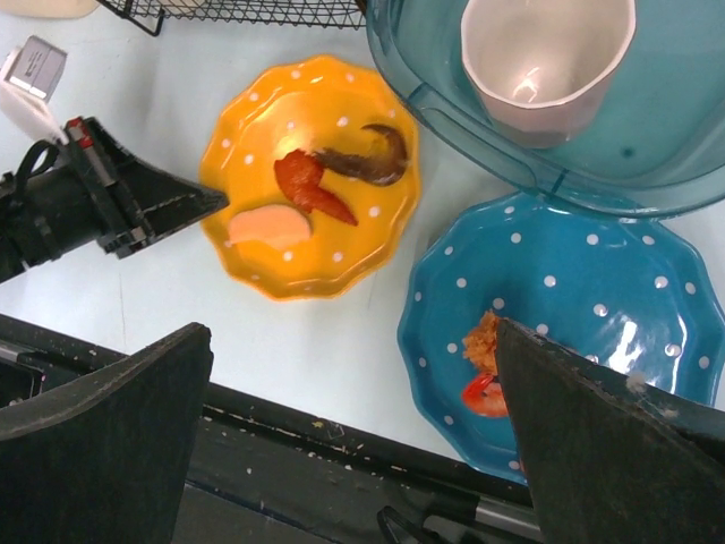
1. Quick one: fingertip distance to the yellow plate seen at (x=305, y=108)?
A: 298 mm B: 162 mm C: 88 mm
A: 298 mm
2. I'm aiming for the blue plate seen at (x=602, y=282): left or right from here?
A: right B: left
A: right
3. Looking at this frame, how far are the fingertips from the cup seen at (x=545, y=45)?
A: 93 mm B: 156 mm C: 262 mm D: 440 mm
C: 262 mm
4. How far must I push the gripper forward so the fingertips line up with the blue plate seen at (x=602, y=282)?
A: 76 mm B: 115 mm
B: 115 mm
